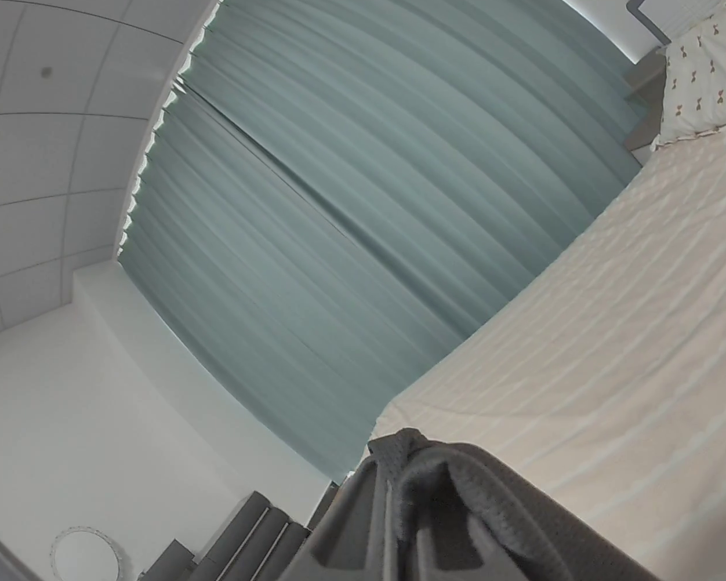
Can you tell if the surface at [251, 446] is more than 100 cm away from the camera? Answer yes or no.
Yes
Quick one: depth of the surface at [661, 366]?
~31 cm
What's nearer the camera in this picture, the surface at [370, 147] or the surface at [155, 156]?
The surface at [370, 147]
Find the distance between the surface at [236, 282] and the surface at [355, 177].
~108 cm
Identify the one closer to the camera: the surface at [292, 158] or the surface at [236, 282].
The surface at [292, 158]
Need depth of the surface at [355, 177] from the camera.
~150 cm
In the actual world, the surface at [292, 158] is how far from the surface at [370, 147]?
~46 cm
